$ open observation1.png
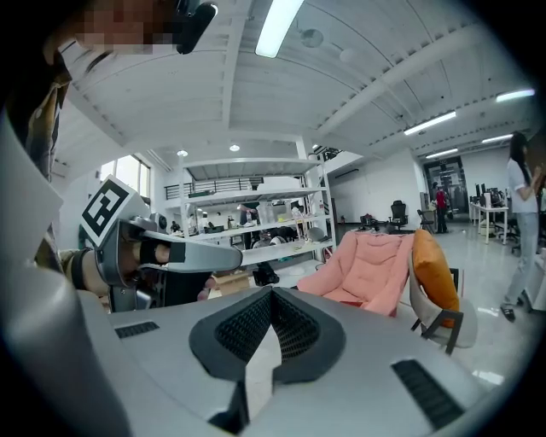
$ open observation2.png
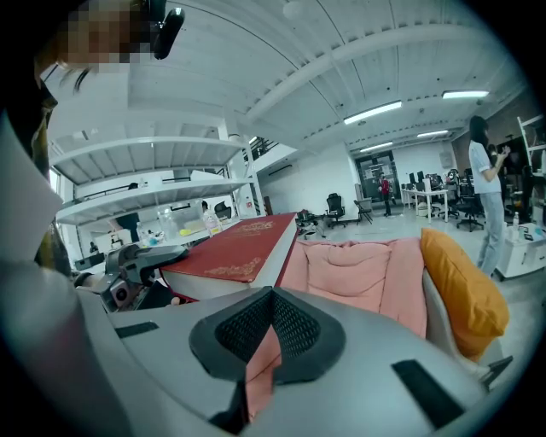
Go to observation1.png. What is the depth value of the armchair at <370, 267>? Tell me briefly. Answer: 83 centimeters, roughly.
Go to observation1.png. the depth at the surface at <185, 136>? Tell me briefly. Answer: It's about 173 centimeters away.
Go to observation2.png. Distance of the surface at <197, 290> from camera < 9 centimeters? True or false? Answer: False.
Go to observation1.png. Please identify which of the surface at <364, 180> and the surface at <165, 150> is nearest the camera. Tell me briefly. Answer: The surface at <165, 150> sits closer.
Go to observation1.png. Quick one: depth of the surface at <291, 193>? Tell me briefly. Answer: About 181 centimeters.
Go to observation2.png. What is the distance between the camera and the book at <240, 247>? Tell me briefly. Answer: Somewhere near 17 centimeters.
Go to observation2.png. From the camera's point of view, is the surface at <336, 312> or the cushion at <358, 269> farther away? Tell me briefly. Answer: Probably the cushion at <358, 269>.
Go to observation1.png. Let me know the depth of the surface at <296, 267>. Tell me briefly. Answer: It's roughly 216 centimeters from the lens.
